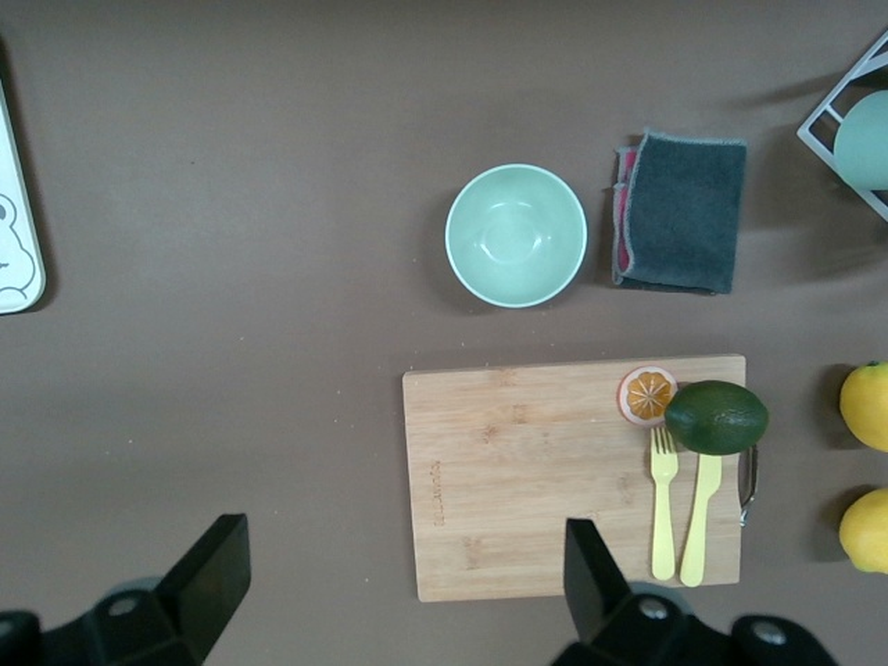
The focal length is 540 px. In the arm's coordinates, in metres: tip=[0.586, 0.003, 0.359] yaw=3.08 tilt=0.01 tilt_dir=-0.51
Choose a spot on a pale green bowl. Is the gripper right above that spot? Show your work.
Pale green bowl: at (516, 222)
Going straight down, the gripper lands at: (435, 355)
Offset right in the picture ≈ 0.075 m
Offset up in the picture ≈ 0.125 m
Picture right, in the arm's axes = (cos(yaw), sin(yaw)) = (cos(3.08), sin(3.08)) = (-0.998, 0.062)
Picture up, in the arm's axes = (-sin(yaw), cos(yaw)) = (-0.062, -0.998)
Move = offset right × picture right + offset up × picture up = 0.075 × (-0.998, 0.062) + 0.125 × (-0.062, -0.998) = (-0.083, -0.120) m
Goal = tip + move = (0.586, 0.003) + (-0.083, -0.120) = (0.503, -0.117) m
Length of the move = √((-0.083)² + (-0.120)²) = 0.146 m
Lined up (within 0.02 m)? 0.146 ≥ 0.02, so no
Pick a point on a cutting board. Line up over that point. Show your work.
Cutting board: at (519, 450)
Going straight down, the gripper lands at: (435, 355)
Offset right in the picture ≈ 0.080 m
Offset up in the picture ≈ -0.091 m
Picture right, in the arm's axes = (cos(yaw), sin(yaw)) = (cos(3.08), sin(3.08)) = (-0.998, 0.062)
Picture up, in the arm's axes = (-sin(yaw), cos(yaw)) = (-0.062, -0.998)
Move = offset right × picture right + offset up × picture up = 0.080 × (-0.998, 0.062) + (-0.091) × (-0.062, -0.998) = (-0.074, 0.096) m
Goal = tip + move = (0.586, 0.003) + (-0.074, 0.096) = (0.512, 0.099) m
Length of the move = √((-0.074)² + 0.096²) = 0.121 m
Lined up before moving (within 0.02 m)? 0.121 ≥ 0.02, so no
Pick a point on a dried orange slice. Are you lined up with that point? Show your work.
Dried orange slice: at (648, 387)
Going straight down, the gripper lands at: (435, 355)
Offset right in the picture ≈ 0.200 m
Offset up in the picture ≈ -0.030 m
Picture right, in the arm's axes = (cos(yaw), sin(yaw)) = (cos(3.08), sin(3.08)) = (-0.998, 0.062)
Picture up, in the arm's axes = (-sin(yaw), cos(yaw)) = (-0.062, -0.998)
Move = offset right × picture right + offset up × picture up = 0.200 × (-0.998, 0.062) + (-0.030) × (-0.062, -0.998) = (-0.198, 0.042) m
Goal = tip + move = (0.586, 0.003) + (-0.198, 0.042) = (0.388, 0.045) m
Length of the move = √((-0.198)² + 0.042²) = 0.202 m
Lined up (within 0.02 m)? 0.202 ≥ 0.02, so no
